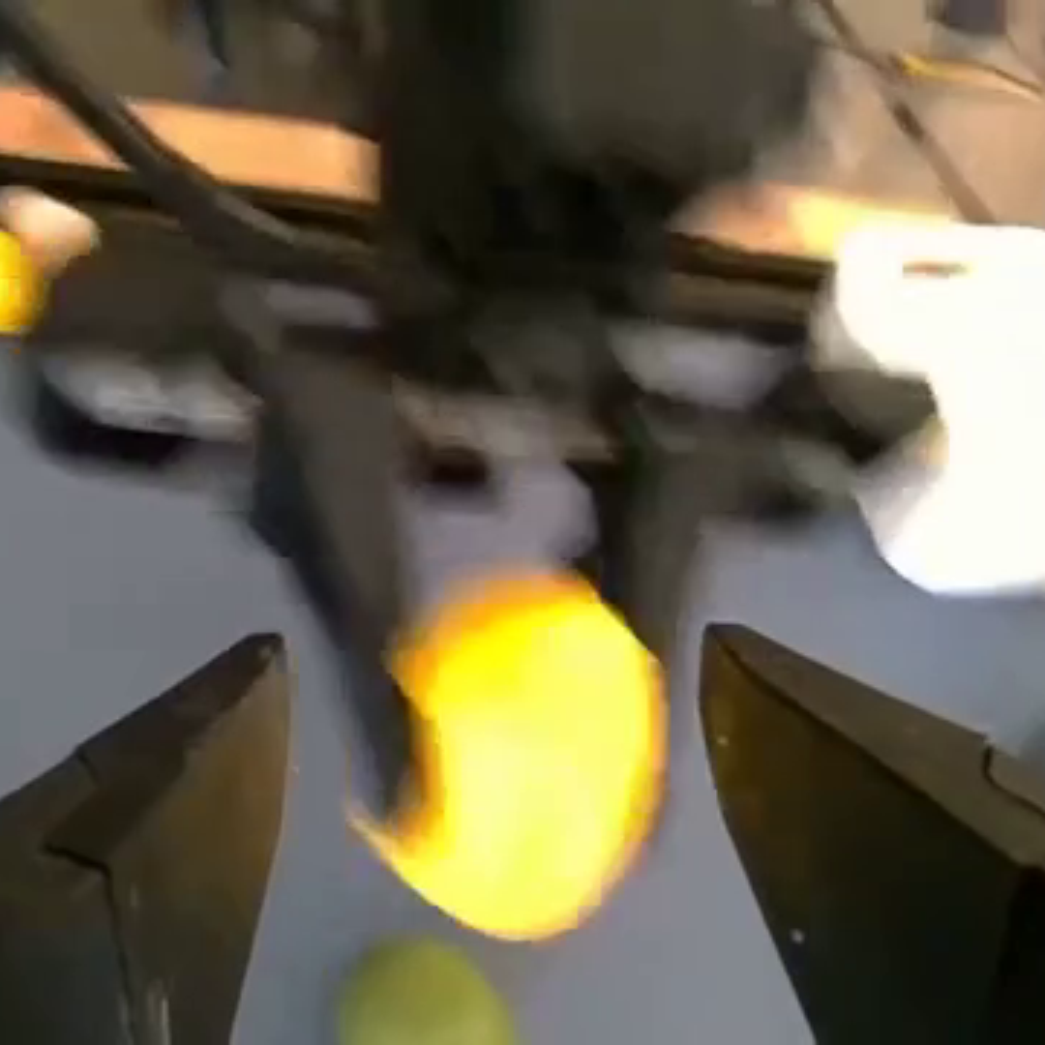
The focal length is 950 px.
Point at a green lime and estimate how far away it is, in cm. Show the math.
Position in the image: (422, 1000)
Edge pixels: (343, 992), (497, 992)
Apparent size = 497 - 343 = 154 px
Real size ≈ 4.8 cm
Distance from the camera = focal length · real size / apparent size = 950 · 4.8 / 154 = 29.6 cm
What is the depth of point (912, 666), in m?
0.442
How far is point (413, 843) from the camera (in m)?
0.143
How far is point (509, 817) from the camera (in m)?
0.137
